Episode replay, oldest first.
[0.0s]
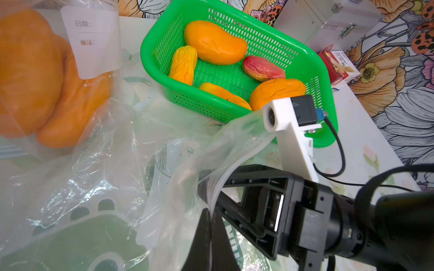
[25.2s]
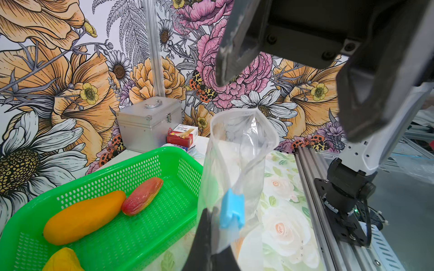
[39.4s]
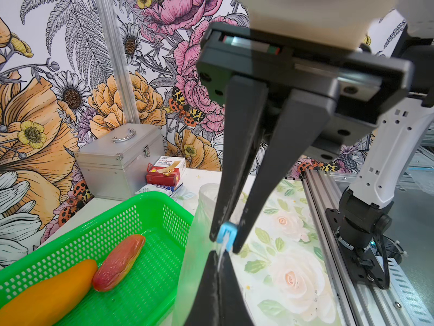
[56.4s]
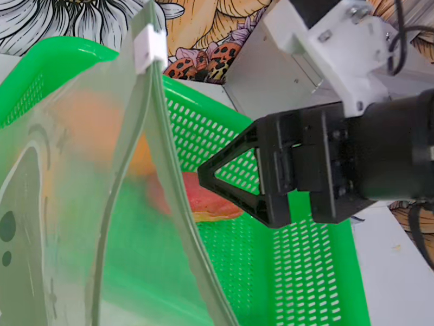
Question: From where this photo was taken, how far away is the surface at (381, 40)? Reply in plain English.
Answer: Looking through the camera, the surface at (381, 40) is about 27.6 cm away.

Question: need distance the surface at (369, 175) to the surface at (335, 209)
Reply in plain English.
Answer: The real-world distance between the surface at (369, 175) and the surface at (335, 209) is approximately 2.8 cm.

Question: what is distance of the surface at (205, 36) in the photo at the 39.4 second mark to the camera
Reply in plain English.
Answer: The surface at (205, 36) in the photo at the 39.4 second mark sits 10.4 cm from the camera.

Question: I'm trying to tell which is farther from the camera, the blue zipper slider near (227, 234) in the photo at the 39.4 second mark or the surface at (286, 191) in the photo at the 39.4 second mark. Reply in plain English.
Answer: Out of the blue zipper slider near (227, 234) in the photo at the 39.4 second mark and the surface at (286, 191) in the photo at the 39.4 second mark, the one further from the camera is the surface at (286, 191) in the photo at the 39.4 second mark.

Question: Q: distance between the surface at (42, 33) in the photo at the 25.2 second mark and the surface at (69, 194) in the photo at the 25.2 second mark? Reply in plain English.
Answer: The distance of the surface at (42, 33) in the photo at the 25.2 second mark from the surface at (69, 194) in the photo at the 25.2 second mark is about 37.6 cm.

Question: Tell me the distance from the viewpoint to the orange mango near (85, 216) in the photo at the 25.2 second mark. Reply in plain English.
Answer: Looking through the camera, the orange mango near (85, 216) in the photo at the 25.2 second mark is about 33.7 cm away.

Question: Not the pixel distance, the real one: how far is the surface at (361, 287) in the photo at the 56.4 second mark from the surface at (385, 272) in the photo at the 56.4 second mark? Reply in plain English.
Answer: The distance separating the surface at (361, 287) in the photo at the 56.4 second mark and the surface at (385, 272) in the photo at the 56.4 second mark is roughly 24.4 cm.

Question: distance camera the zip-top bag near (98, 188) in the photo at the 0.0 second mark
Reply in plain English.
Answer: The depth of the zip-top bag near (98, 188) in the photo at the 0.0 second mark is 23.1 cm.

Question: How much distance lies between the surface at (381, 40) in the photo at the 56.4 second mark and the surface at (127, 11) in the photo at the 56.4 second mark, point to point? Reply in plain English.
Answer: Measured point to point, the surface at (381, 40) in the photo at the 56.4 second mark and the surface at (127, 11) in the photo at the 56.4 second mark are 35.8 cm apart.

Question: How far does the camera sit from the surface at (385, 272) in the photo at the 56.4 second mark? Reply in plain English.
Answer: The distance from the camera to the surface at (385, 272) in the photo at the 56.4 second mark is 61.0 cm.

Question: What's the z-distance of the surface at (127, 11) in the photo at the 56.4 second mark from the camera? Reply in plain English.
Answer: The surface at (127, 11) in the photo at the 56.4 second mark lies at roughly 52.3 cm from the camera.

